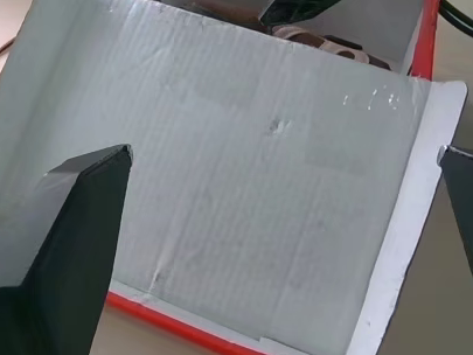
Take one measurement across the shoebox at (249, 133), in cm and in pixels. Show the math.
Physical span ≈ 21.3 cm
Edges: (14, 45), (430, 202)
Span in pixels = √((430 − 14)² + (202 − 45)²) = 445 px
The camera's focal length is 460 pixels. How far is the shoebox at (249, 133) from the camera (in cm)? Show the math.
Distance = focal length × physical span / span in pixels = 460 × 21.3 / 445 = 22.0 cm
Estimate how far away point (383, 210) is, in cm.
20.9
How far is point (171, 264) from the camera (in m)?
0.218
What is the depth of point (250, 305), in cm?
21.2
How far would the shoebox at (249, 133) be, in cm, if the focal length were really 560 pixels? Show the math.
Distance = focal length × physical span / span in pixels = 560 × 21.3 / 445 = 26.8 cm
